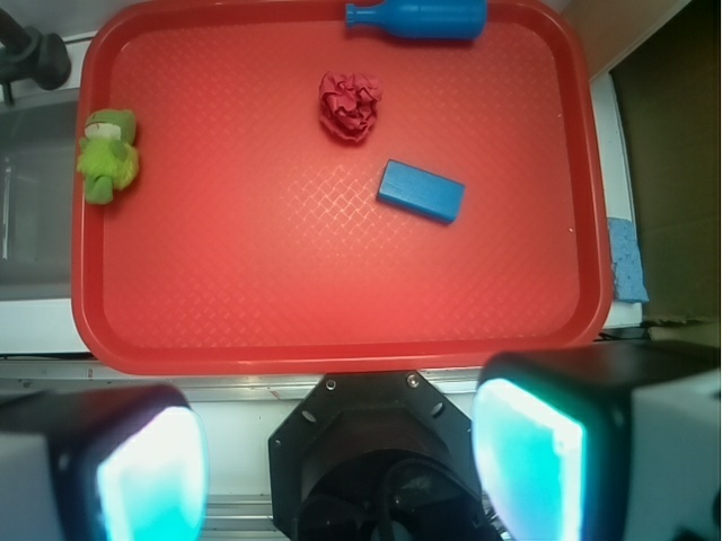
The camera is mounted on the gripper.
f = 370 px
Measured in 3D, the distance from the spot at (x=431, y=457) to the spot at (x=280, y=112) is 26.9 cm.
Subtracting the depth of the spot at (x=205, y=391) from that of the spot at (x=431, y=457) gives -7.9 cm.
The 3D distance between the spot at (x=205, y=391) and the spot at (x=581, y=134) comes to 36.4 cm.
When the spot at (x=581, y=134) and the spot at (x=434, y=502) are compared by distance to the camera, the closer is the spot at (x=434, y=502).
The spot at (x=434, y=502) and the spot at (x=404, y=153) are 24.2 cm apart.
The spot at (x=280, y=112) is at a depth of 29.5 cm.
